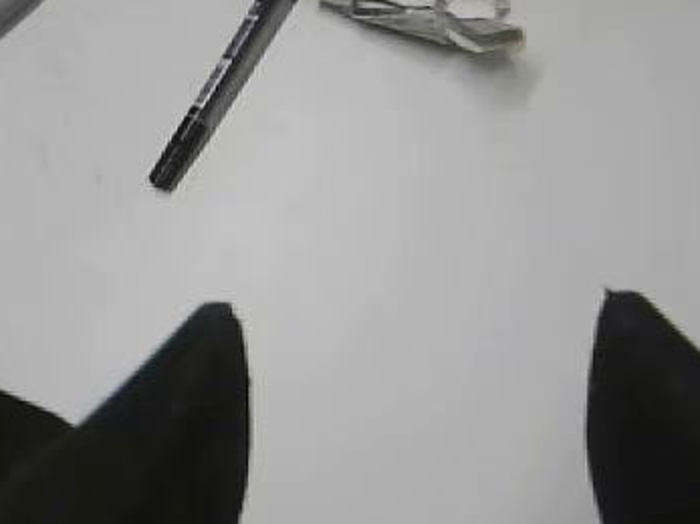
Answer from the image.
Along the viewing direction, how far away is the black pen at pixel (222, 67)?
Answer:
14 inches
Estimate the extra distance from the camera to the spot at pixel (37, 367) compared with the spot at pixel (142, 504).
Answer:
10 inches
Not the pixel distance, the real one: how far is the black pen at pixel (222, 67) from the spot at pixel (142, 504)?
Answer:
11 inches
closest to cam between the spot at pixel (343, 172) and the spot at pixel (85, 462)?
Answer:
The spot at pixel (85, 462)
